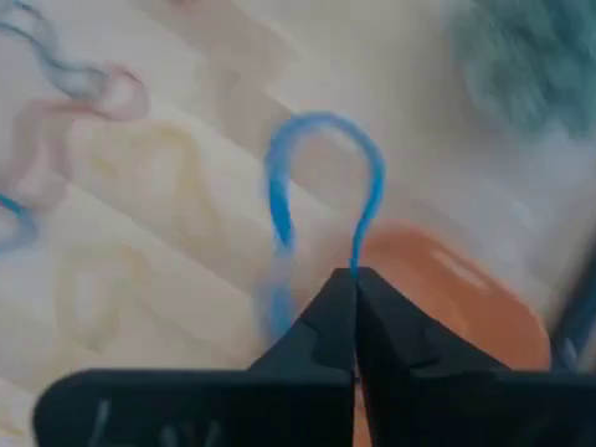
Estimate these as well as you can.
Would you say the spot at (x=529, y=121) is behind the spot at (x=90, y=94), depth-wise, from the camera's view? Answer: No
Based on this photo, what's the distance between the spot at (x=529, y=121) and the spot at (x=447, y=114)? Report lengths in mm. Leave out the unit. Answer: 90
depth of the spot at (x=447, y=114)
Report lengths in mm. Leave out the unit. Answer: 337
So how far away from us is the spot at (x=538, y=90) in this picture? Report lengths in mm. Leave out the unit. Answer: 240
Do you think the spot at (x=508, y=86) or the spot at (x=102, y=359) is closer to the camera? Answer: spot at (x=508, y=86)
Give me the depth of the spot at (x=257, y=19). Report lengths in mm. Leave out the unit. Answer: 324
